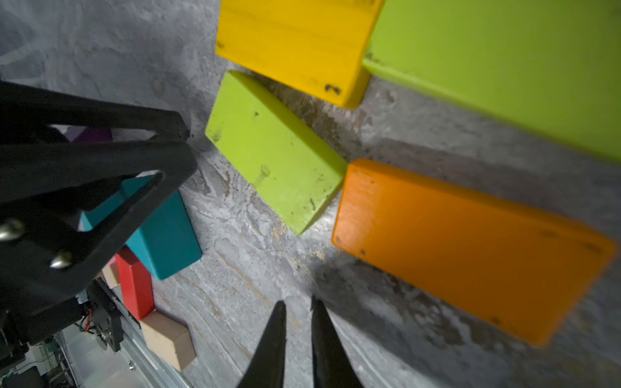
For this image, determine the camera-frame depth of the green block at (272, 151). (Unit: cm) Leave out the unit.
8.0
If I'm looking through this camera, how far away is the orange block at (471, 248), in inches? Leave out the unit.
2.3
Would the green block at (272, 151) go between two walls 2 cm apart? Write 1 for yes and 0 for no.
0
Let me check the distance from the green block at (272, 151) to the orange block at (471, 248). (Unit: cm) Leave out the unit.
6.6
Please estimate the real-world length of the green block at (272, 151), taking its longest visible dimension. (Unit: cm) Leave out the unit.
6.1
